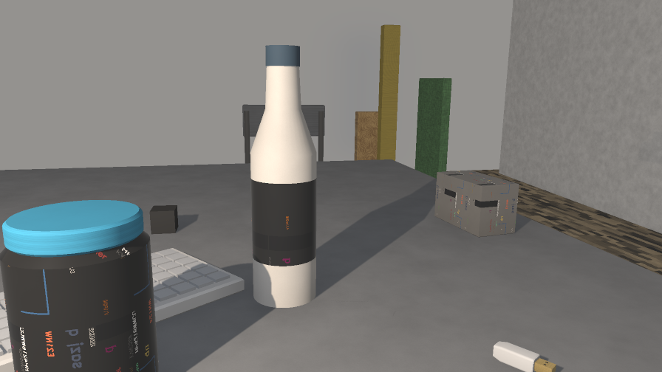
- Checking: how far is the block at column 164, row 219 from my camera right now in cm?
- The block at column 164, row 219 sits about 65.5 centimetres away.
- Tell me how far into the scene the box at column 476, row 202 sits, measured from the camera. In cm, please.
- Its depth is about 65.7 centimetres.
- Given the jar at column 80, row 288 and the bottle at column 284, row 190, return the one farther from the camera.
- Farther: the bottle
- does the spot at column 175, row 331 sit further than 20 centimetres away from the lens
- Yes.
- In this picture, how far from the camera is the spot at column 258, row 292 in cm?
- That's 45.6 centimetres.
